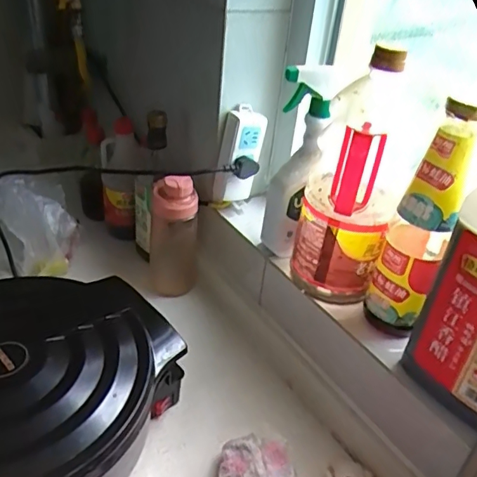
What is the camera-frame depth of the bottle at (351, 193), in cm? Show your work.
Edges: (405, 49), (315, 297)
True size parallel to the image plane ≈ 30.0 cm
Size in the image = √((405 - 315)² + (297 - 49)²) = 264 px
Focal length ≈ 500 px
Depth = focal length × true size / size in the image = 500 × 30.0 / 264 = 56.8 cm
